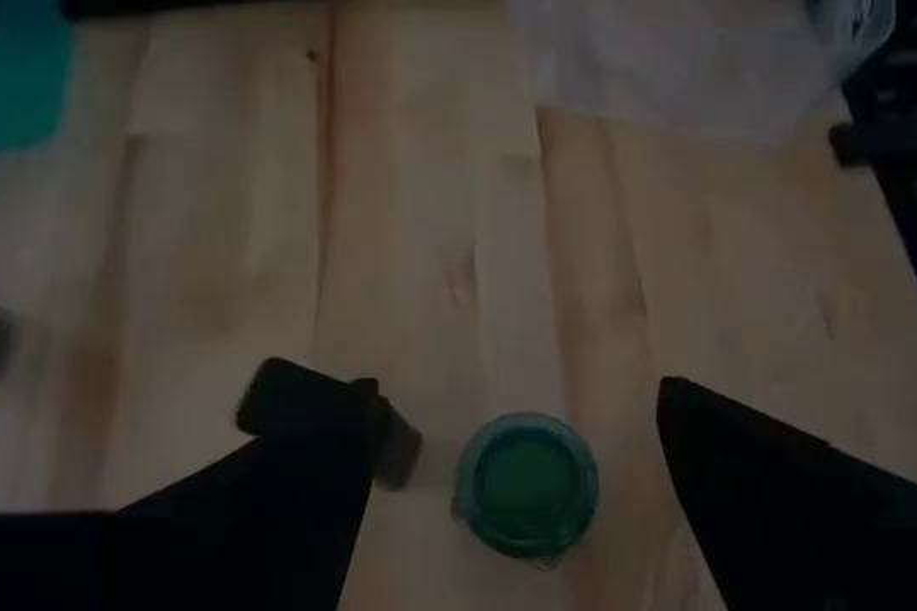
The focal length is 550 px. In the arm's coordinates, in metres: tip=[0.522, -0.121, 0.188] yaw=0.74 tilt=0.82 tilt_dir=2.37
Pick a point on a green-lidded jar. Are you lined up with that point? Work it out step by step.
Green-lidded jar: pixel (528, 470)
Going straight down, the gripper lands at: (521, 473)
Gap right in the picture ~ 0.002 m
Gap up in the picture ~ 0.001 m
Picture right, in the arm's axes = (cos(yaw), sin(yaw)) = (cos(0.74), sin(0.74)) = (0.738, 0.674)
Picture up, in the arm's axes = (-sin(yaw), cos(yaw)) = (-0.674, 0.738)
Move = gap right * picture right + gap up * picture up = 0.002 * (0.738, 0.674) + 0.001 * (-0.674, 0.738) = (0.001, 0.002) m
Goal = tip + move = (0.522, -0.121) + (0.001, 0.002) = (0.523, -0.119) m
Distance to move = sqrt(0.001**2 + 0.002**2) = 0.002 m
Lined up (within 0.02 m)? 0.002 < 0.02, so yes
